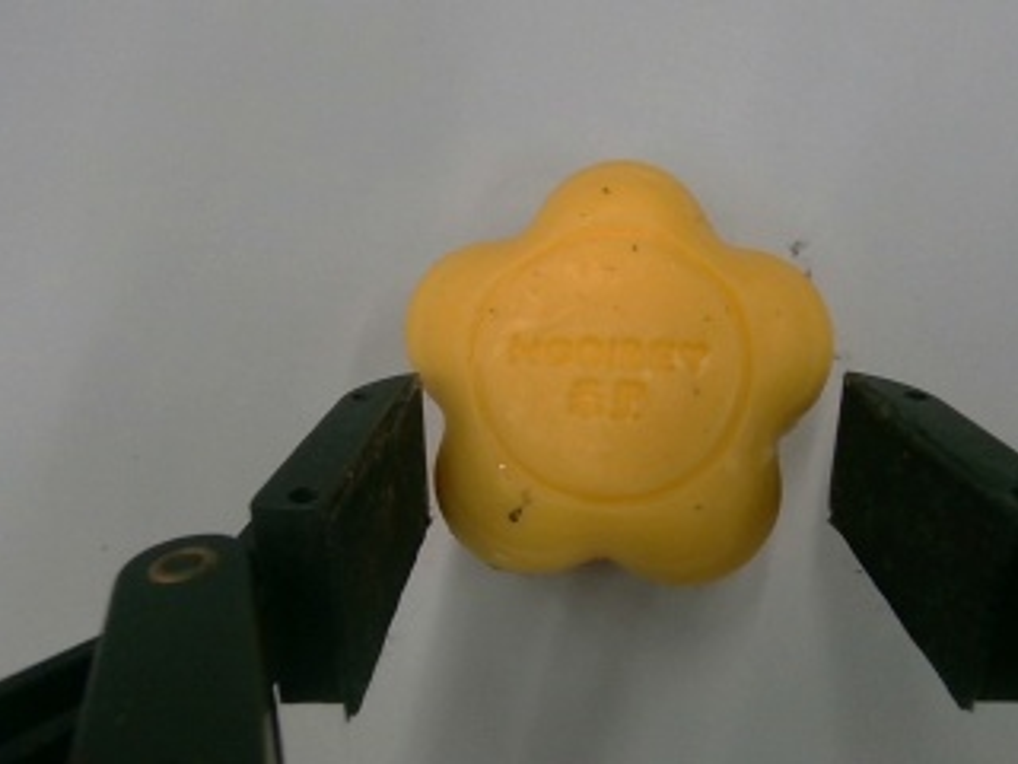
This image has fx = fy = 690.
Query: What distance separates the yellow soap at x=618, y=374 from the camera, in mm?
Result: Approx. 95 mm
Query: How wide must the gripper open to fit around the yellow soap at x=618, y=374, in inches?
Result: Approx. 2.3 in
